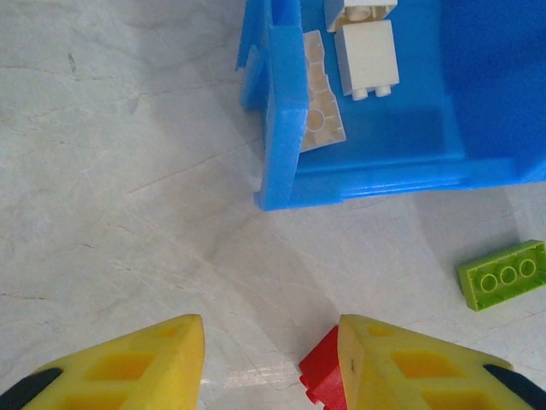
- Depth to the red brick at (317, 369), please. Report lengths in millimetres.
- 208 mm
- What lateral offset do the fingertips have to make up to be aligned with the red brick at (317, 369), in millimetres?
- right by 30 mm
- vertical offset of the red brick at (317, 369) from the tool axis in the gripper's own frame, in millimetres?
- down by 110 mm
